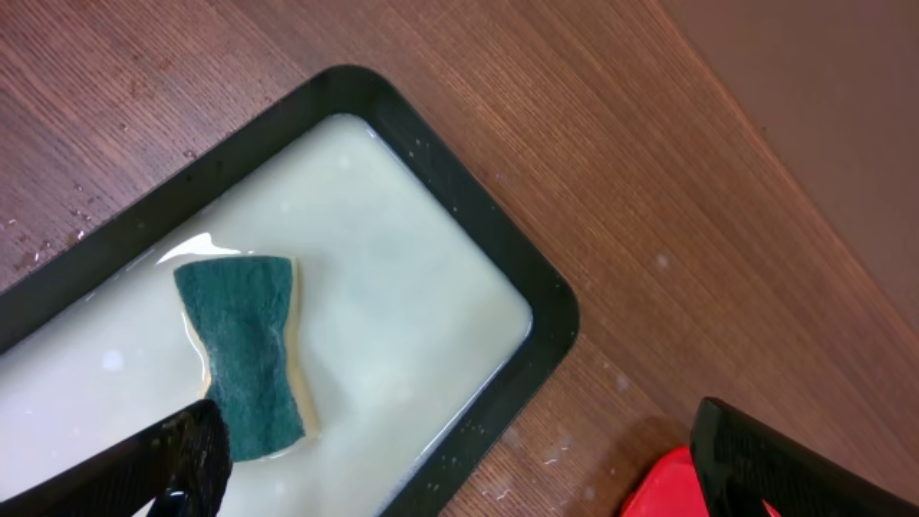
L/R of the sponge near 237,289 w.r.t. gripper: Left.
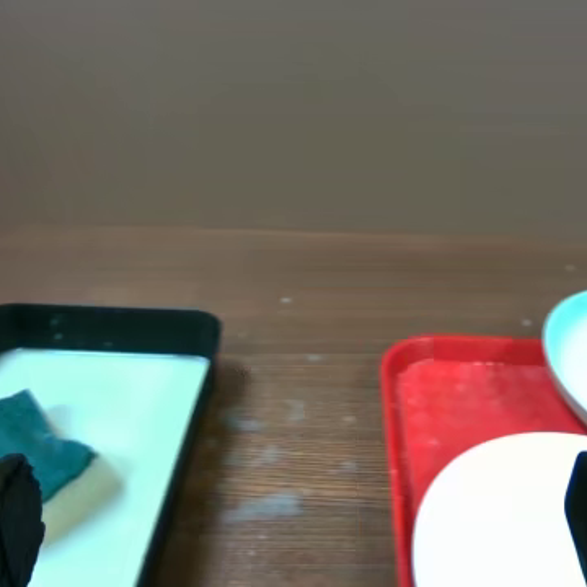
L/R of the white plate near 493,535 w.r.t. gripper: Right.
